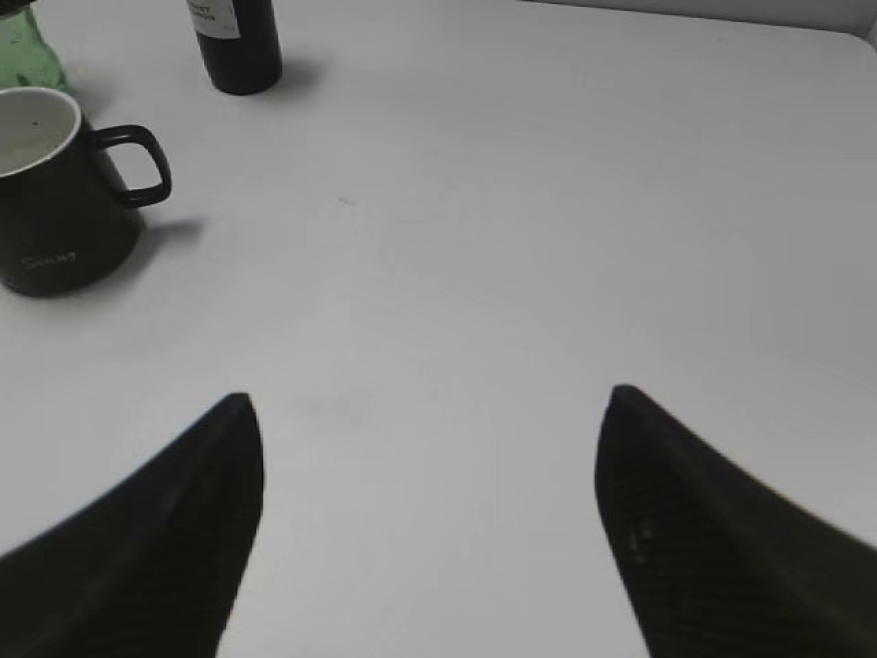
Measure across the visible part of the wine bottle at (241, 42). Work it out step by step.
Actual span: about 5.6 cm
Edges: (202, 50), (277, 36)
Span in pixels = sqrt((277 - 202)^2 + (50 - 36)^2) = 76 px
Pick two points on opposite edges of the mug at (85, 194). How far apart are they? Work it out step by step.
Actual span: about 9.3 cm
Edges: (85, 119), (85, 284)
Span in pixels = 284 - 119 = 165 px
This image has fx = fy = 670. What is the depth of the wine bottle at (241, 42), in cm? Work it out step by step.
Depth = focal length * actual span / span in pixels = 670 * 5.6 / 76 = 49.4 cm
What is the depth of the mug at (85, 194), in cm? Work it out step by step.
Depth = focal length * actual span / span in pixels = 670 * 9.3 / 165 = 37.8 cm
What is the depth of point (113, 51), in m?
0.56
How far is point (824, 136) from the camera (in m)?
0.50
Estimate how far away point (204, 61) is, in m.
0.51
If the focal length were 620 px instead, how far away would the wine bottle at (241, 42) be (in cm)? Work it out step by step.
Depth = focal length * actual span / span in pixels = 620 * 5.6 / 76 = 45.7 cm
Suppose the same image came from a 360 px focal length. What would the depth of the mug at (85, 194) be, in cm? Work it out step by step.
Depth = focal length * actual span / span in pixels = 360 * 9.3 / 165 = 20.3 cm
